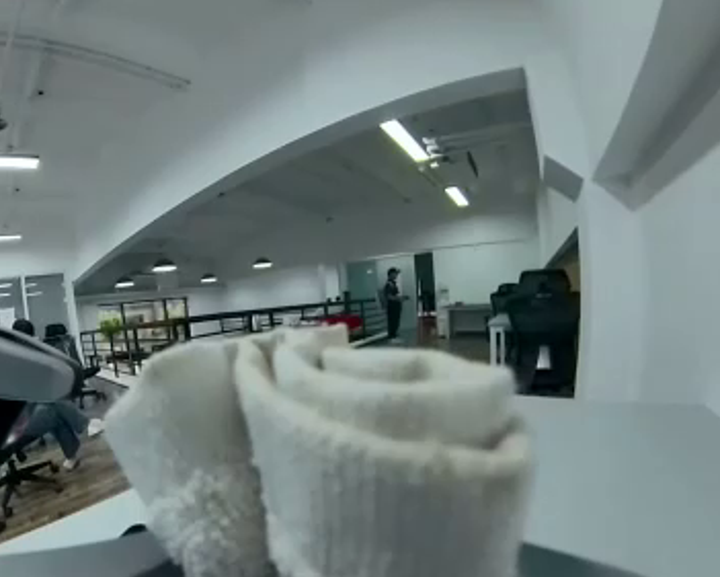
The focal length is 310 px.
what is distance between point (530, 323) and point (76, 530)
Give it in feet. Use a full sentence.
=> The distance from point (530, 323) to point (76, 530) is 7.6 feet.
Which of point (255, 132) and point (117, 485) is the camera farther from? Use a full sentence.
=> Seen from the camera, of point (255, 132) and point (117, 485) the further one is point (255, 132).
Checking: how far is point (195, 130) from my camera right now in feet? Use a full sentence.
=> In camera coordinates, point (195, 130) has a depth of 8.9 feet.
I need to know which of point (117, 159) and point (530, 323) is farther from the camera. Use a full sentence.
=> Between point (117, 159) and point (530, 323), the object deeper in the scene is point (117, 159).
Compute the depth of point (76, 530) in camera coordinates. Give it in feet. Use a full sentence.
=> From where the picture was taken, point (76, 530) is about 0.8 feet away.
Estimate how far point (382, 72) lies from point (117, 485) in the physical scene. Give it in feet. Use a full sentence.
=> Between point (117, 485) and point (382, 72), the distance is 10.1 feet.
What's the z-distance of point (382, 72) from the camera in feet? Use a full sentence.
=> The depth of point (382, 72) is 5.8 feet.
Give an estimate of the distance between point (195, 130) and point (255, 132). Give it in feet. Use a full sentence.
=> A string stretched from point (195, 130) to point (255, 132) would measure 3.1 feet.
